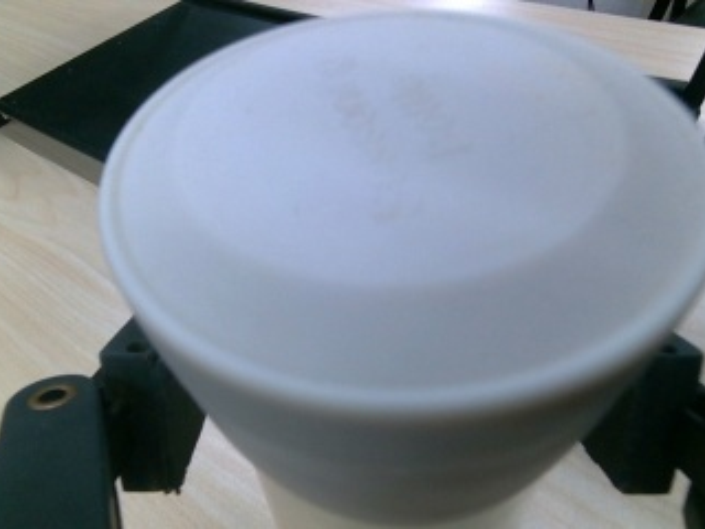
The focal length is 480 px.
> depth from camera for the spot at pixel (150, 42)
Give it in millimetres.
347 mm
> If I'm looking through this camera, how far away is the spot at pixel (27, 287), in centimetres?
20.6 cm
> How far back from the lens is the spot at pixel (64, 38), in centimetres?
39.2 cm
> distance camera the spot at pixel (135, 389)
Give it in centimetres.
6.7 cm
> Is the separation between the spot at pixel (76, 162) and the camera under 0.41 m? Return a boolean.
True
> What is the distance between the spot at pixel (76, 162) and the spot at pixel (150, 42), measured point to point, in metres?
0.130 m
